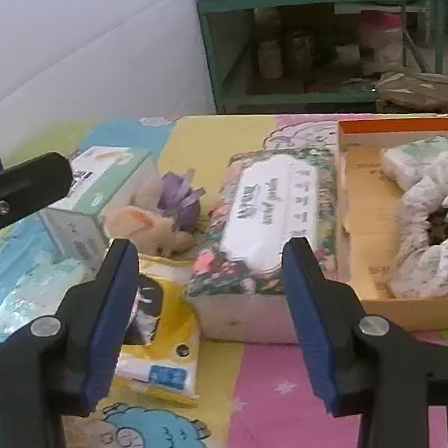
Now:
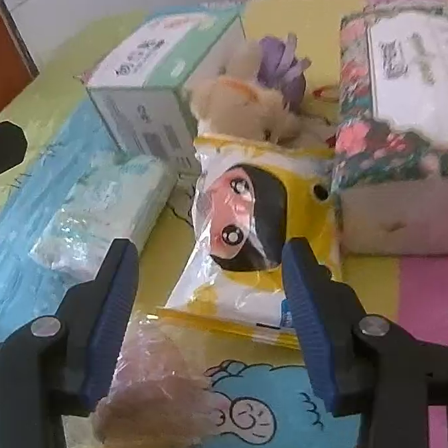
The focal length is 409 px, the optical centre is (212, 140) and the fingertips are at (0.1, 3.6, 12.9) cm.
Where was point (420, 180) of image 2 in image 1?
[241, 295]
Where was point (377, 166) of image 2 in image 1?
[213, 284]
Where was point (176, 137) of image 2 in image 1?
[96, 246]
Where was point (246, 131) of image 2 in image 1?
[142, 248]
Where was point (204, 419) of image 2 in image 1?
[99, 439]
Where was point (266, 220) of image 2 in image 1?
[146, 312]
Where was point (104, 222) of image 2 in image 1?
[41, 304]
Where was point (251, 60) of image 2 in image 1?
[154, 192]
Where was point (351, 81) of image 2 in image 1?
[216, 217]
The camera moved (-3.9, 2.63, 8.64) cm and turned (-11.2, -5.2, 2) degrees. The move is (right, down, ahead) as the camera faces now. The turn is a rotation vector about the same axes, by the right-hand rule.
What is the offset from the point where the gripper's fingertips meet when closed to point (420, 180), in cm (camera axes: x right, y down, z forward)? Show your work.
In image 1: (241, 295)
Lens distortion: too large to triangulate
Depth by eye: about 13.7 cm
Right of the camera: about 7.7 cm
Down from the camera: about 1.5 cm
From the fingertips = (right, down, depth) - fingertips = (7.7, 1.5, 13.7) - (0.1, 3.6, 12.9) = (7.6, -2.1, 0.8) cm
Between the fingers? no
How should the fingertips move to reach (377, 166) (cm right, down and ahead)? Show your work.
In image 1: (213, 284)
Lens distortion: too large to triangulate
Depth by eye: about 14.4 cm
Right of the camera: about 6.2 cm
Down from the camera: about 1.0 cm
From the fingertips = (right, down, depth) - fingertips = (6.2, 1.0, 14.4) - (0.1, 3.6, 12.9) = (6.1, -2.6, 1.5) cm
Between the fingers? no
